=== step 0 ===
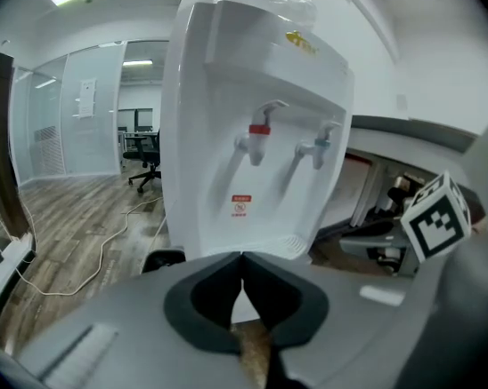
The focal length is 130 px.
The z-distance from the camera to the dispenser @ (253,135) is 0.14 m.
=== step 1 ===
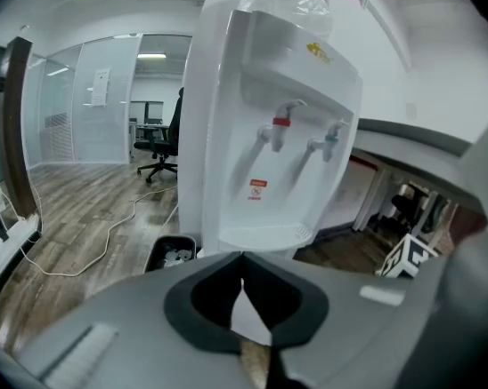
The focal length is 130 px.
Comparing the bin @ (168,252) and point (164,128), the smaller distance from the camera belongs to the bin @ (168,252).
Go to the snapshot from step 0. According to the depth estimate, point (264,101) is 0.16 m from the camera.
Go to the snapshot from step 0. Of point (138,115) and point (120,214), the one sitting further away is point (138,115).
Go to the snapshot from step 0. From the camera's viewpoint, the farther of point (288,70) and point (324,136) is point (324,136).
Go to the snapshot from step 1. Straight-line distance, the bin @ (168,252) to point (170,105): 4.63 m.
